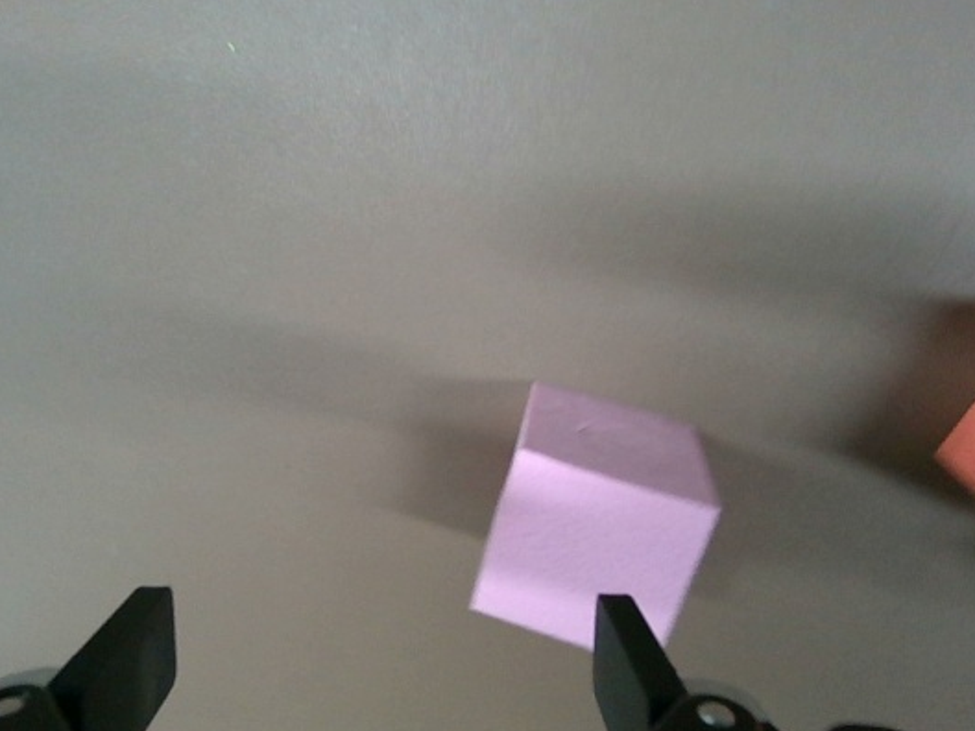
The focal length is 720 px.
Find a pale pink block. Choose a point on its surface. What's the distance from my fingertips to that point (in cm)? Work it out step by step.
Where the fingertips would meet: pixel (385, 631), depth ~ 16.4 cm
Pale pink block: pixel (606, 504), depth ~ 21.2 cm
Ahead = object depth - fingertip depth = 21.2 - 16.4 = 4.8 cm
Right of the fingertips ~ 6.2 cm
Down from the fingertips ~ -1.9 cm
Distance = sqrt(ahead**2 + right**2 + down**2) = sqrt(4.8**2 + 6.2**2 + (-1.9)**2) = 8.1 cm
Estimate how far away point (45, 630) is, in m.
0.366
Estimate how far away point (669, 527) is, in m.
0.209
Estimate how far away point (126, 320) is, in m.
0.303
